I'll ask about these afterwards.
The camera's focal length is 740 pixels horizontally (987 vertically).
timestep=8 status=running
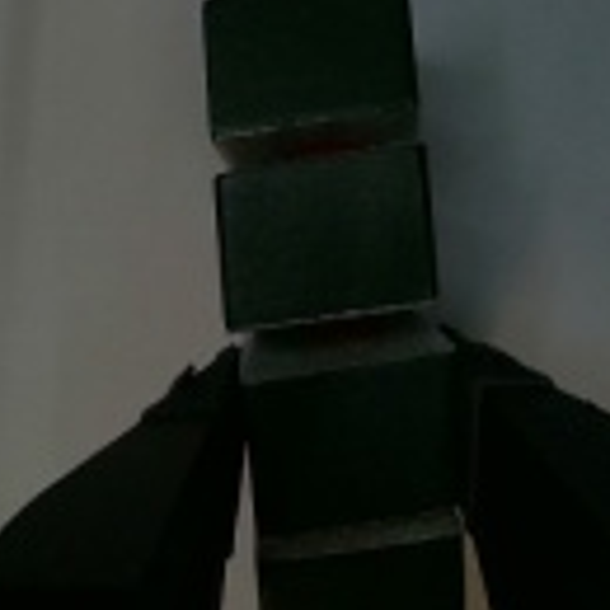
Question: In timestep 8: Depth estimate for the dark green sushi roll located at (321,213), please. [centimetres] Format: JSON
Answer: {"value_cm": 11.1}

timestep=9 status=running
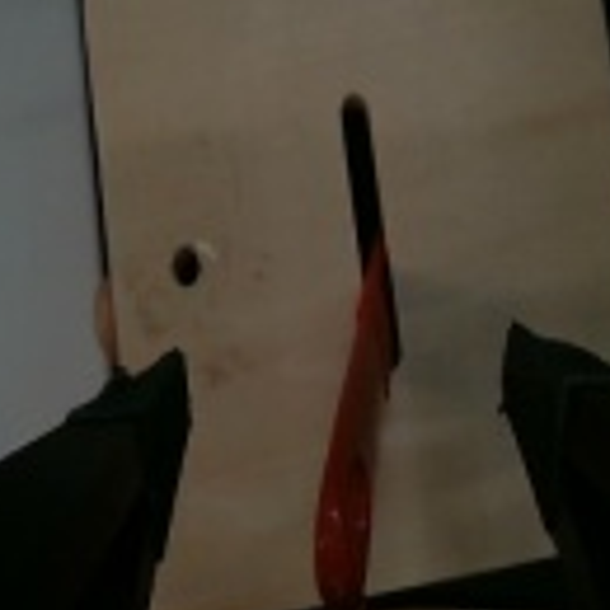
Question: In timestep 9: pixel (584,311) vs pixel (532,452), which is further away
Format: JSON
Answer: {"value": "pixel (584,311)"}

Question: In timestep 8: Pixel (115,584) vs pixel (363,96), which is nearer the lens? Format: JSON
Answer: {"value": "pixel (115,584)"}

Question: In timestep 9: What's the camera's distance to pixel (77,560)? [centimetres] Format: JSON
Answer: {"value_cm": 9.1}

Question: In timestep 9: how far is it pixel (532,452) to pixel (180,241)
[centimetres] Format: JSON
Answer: {"value_cm": 12.1}

